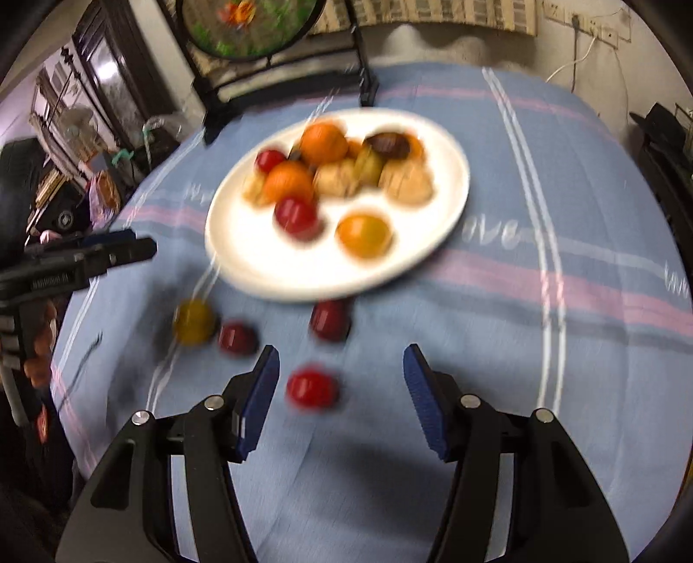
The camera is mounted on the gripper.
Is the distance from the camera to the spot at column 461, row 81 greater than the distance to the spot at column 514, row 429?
yes
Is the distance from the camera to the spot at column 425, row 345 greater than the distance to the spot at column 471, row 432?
yes
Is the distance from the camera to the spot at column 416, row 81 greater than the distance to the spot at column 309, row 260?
yes
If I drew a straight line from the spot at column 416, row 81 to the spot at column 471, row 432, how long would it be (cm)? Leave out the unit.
51.8
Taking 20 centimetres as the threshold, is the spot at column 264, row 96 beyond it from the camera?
yes
